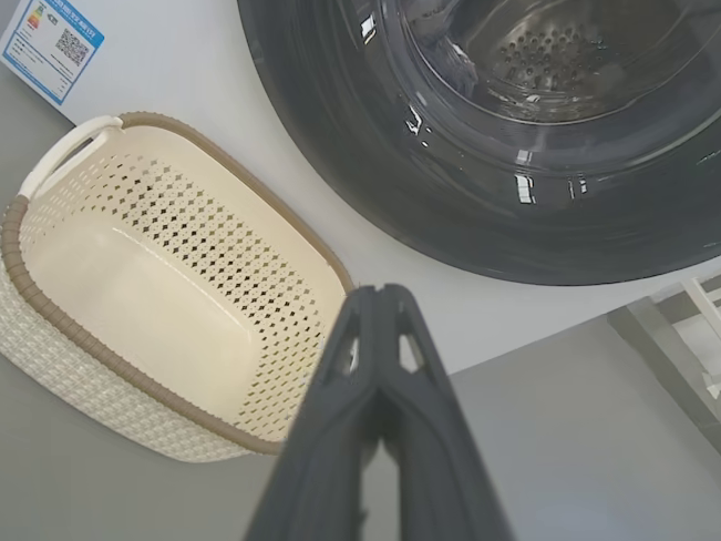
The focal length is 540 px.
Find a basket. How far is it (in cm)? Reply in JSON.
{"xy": [165, 286], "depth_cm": 53.2}
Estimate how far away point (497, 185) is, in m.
0.447
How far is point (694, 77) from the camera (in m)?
0.391
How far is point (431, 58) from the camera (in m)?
0.421
